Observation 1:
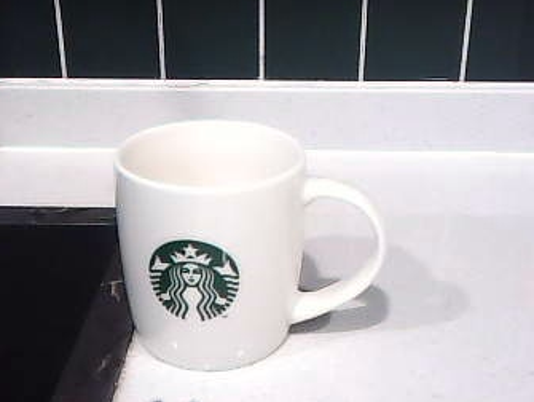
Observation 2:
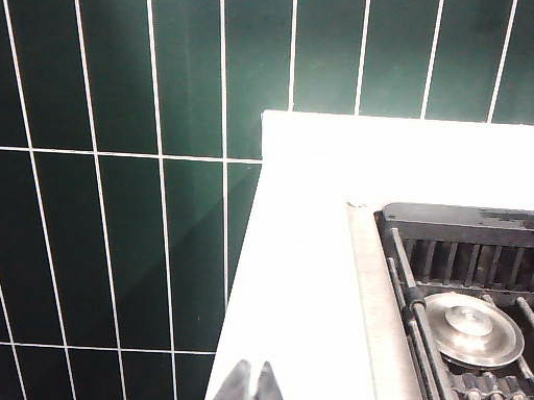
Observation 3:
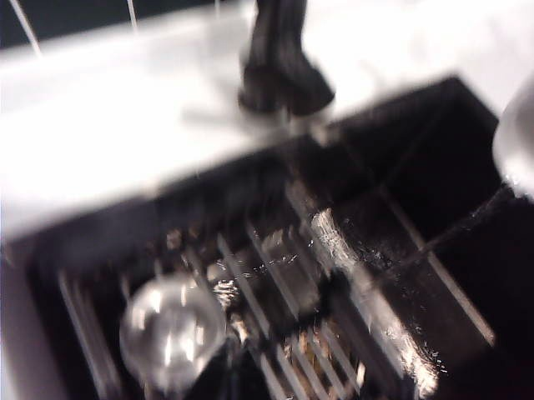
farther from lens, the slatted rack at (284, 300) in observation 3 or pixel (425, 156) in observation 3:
pixel (425, 156) in observation 3
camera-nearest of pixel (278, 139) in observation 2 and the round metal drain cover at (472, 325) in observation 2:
the round metal drain cover at (472, 325) in observation 2
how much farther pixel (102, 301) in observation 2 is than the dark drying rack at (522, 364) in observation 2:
12.7 inches
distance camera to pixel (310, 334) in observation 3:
13.7 inches
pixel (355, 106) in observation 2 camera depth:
21.2 inches
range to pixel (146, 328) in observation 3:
12.4 inches
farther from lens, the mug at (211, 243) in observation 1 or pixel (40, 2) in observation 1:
pixel (40, 2) in observation 1
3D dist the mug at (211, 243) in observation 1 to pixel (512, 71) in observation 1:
14.1 inches
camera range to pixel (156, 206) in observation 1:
11.4 inches
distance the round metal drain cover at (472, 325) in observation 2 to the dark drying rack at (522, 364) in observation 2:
1.7 inches
